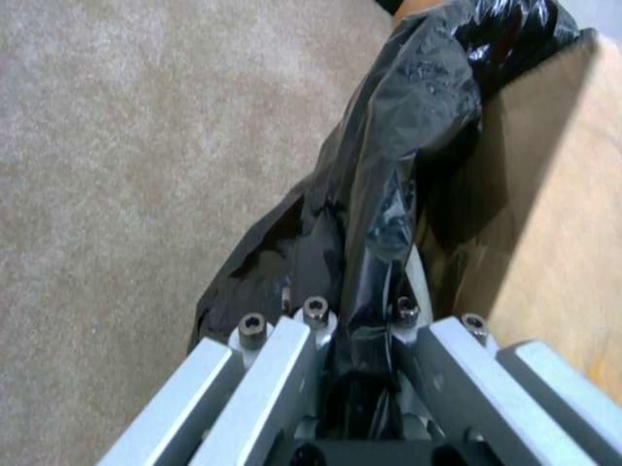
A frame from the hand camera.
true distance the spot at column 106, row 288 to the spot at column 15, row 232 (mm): 110
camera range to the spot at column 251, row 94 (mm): 605
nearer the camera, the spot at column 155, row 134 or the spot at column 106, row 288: spot at column 106, row 288
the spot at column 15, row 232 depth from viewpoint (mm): 377
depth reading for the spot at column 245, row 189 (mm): 545
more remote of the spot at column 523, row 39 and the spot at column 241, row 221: spot at column 241, row 221
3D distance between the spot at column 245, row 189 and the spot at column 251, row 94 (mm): 155
